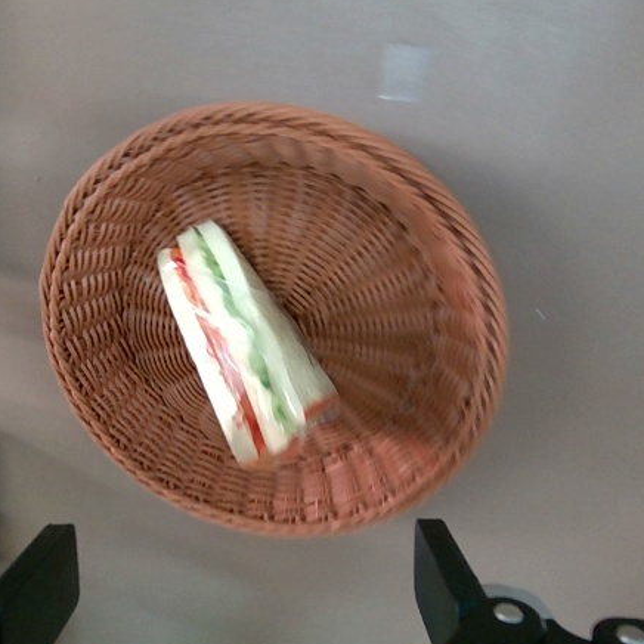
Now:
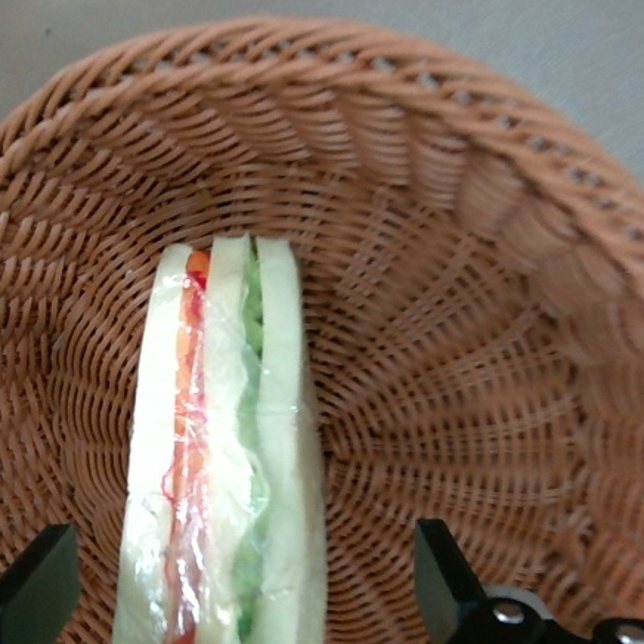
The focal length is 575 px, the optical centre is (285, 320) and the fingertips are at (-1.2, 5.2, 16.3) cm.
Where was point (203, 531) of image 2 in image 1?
[232, 359]
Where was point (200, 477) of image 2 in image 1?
[220, 339]
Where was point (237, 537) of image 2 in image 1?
[246, 351]
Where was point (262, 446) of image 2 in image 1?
[241, 314]
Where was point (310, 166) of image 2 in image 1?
[206, 176]
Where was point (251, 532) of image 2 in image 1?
[252, 347]
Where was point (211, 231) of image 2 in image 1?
[175, 235]
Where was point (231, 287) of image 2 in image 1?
[196, 255]
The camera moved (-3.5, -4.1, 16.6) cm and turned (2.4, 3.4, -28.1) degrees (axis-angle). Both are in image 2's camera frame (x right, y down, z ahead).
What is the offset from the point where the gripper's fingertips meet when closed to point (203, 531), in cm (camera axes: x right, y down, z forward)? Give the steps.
In image 1: (232, 359)
Lens distortion: small
Without the rotation = (232, 359) rotated by (-2.4, -3.4, 28.1) degrees = (180, 345)
Disparity in y = 345 - 531 = -186 px
Pixels from centre = 345 - 320 = 25 px
Depth = (focal length * move down - pixels from centre * move ahead) / disparity = (575 * (-4.1) - 25 * 16.6) / (-186) = (-2357.5 - 415) / (-186) = -2772.5 / (-186) = 14.9 cm
Right of the camera = (x - centre x) * depth / focal length = (203 - 285) * 14.9 / 575 = -2.1 cm
Down from the camera = (y - centre y) * depth / focal length = (531 - 320) * 14.9 / 575 = 5.5 cm
Offset = (right, down, depth) - fingertips = (-2.1, 5.5, 14.9) - (-1.2, 5.2, 16.3) = (-0.9, 0.3, -1.4) cm
Between the fingers? yes
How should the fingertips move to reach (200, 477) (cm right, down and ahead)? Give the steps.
In image 1: (220, 339)
Lens distortion: small
Without the rotation = (220, 339) rotated by (-2.4, -3.4, 28.1) degrees = (179, 321)
Disparity in y = 321 - 477 = -156 px
Pixels from centre = 321 - 320 = 1 px
Depth = (focal length * move down - pixels from centre * move ahead) / disparity = (575 * (-4.1) - 1 * 16.6) / (-156) = (-2357.5 - 16.6) / (-156) = -2374.1 / (-156) = 15.2 cm
Right of the camera = (x - centre x) * depth / focal length = (200 - 285) * 15.2 / 575 = -2.2 cm
Down from the camera = (y - centre y) * depth / focal length = (477 - 320) * 15.2 / 575 = 4.2 cm
Offset = (right, down, depth) - fingertips = (-2.2, 4.2, 15.2) - (-1.2, 5.2, 16.3) = (-1.0, -1.0, -1.1) cm
Between the fingers? maybe
